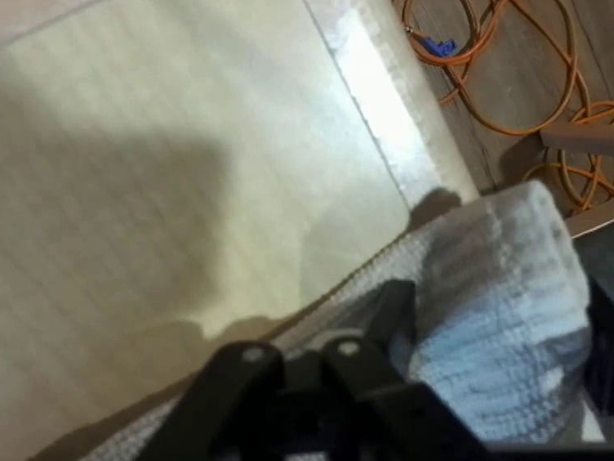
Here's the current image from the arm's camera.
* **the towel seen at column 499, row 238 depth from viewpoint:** 14.7 centimetres
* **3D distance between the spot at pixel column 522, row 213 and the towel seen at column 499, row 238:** 0.9 centimetres
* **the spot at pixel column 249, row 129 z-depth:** 15.3 centimetres
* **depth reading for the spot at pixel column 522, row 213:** 14.8 centimetres
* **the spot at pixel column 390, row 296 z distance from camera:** 15.2 centimetres
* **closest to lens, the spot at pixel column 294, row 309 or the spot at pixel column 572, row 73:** the spot at pixel column 294, row 309
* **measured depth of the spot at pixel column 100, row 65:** 14.4 centimetres
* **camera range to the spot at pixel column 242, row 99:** 15.1 centimetres
